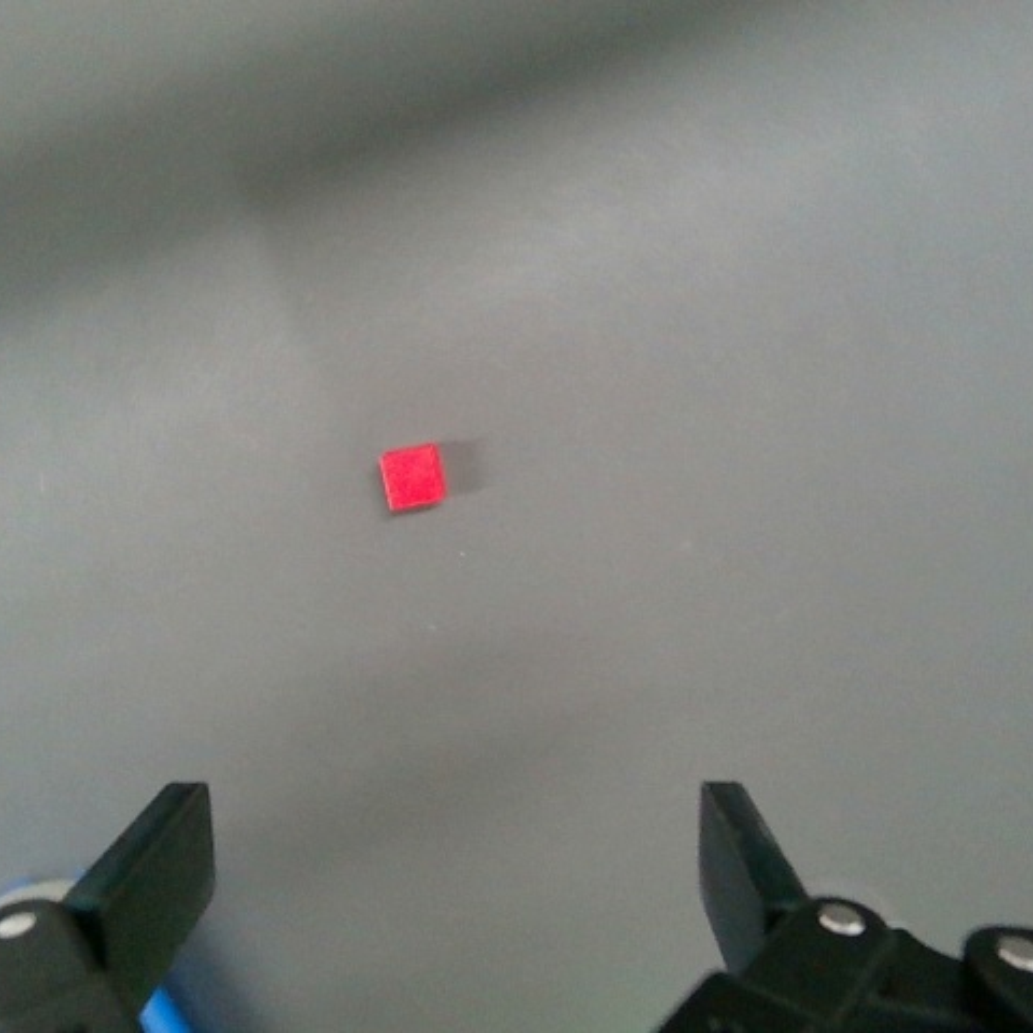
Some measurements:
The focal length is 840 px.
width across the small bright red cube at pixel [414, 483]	4.1 cm.
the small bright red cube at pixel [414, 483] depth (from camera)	57.1 cm.
